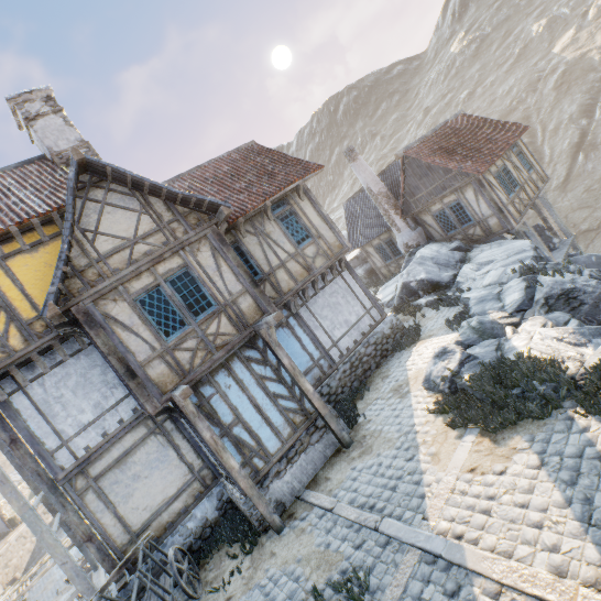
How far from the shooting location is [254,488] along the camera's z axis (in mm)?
8374

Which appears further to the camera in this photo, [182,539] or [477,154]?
[477,154]

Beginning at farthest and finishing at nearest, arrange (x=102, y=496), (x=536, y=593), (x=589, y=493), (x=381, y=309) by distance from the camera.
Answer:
(x=381, y=309) → (x=102, y=496) → (x=589, y=493) → (x=536, y=593)

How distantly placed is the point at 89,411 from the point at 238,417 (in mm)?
4085

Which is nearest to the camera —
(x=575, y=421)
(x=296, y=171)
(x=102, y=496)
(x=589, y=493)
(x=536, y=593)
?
(x=536, y=593)

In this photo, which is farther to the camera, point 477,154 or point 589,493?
point 477,154

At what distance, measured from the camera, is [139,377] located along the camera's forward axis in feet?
26.5

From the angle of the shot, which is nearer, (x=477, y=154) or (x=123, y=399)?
(x=123, y=399)

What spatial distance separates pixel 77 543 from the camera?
10.8 m

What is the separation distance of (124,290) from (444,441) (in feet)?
25.9

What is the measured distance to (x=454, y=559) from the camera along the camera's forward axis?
5.37 m

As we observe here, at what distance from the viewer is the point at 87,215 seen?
8286 millimetres

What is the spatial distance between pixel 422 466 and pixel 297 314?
6.10 m

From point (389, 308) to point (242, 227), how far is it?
32.8 feet

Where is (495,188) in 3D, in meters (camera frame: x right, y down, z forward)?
(9.05, -5.25, 16.57)

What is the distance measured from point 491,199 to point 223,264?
13365mm

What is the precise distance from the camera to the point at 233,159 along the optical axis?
13684 millimetres

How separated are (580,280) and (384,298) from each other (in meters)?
9.85

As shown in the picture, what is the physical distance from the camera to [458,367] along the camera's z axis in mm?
8763

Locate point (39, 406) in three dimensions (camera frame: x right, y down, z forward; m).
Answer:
(-6.67, 2.68, 8.82)

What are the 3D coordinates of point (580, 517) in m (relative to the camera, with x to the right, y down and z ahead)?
(3.59, 2.77, 4.88)

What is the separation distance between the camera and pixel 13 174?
10825 mm

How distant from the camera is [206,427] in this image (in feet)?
26.8
